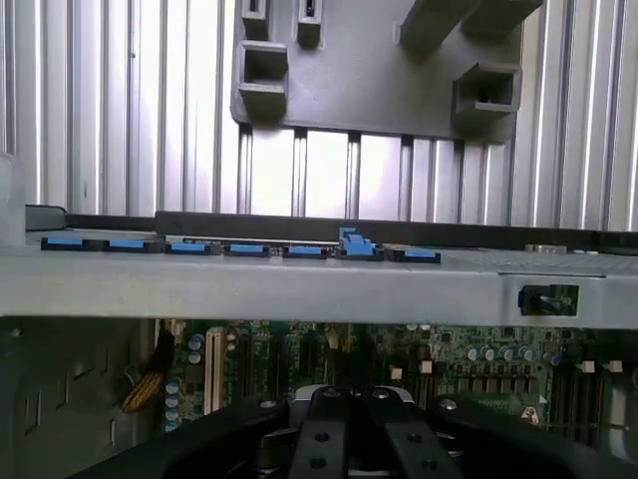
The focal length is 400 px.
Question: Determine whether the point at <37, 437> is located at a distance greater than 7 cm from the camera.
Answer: yep

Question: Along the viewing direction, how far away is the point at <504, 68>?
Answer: 24.4 cm

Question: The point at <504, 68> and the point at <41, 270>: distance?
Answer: 26.3 cm

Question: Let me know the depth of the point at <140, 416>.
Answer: 24.1 cm

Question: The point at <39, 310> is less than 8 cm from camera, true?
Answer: nope

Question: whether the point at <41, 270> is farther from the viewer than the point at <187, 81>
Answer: nope

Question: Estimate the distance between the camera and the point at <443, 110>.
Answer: 28.3 cm

